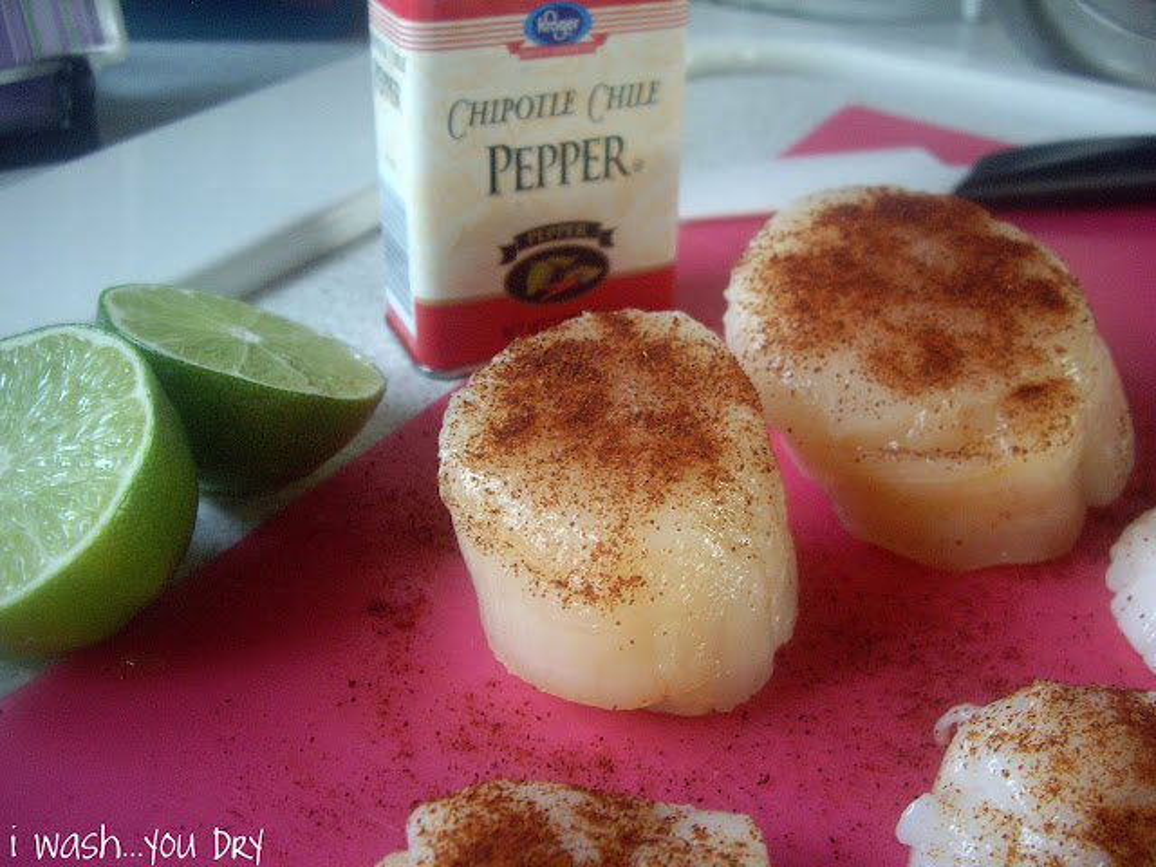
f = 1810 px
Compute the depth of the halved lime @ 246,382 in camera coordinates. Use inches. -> 10.0
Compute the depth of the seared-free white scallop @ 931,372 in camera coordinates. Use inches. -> 10.2
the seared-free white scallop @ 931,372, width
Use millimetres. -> 47
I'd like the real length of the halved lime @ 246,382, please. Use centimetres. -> 4.1
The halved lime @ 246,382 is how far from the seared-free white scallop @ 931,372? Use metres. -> 0.097
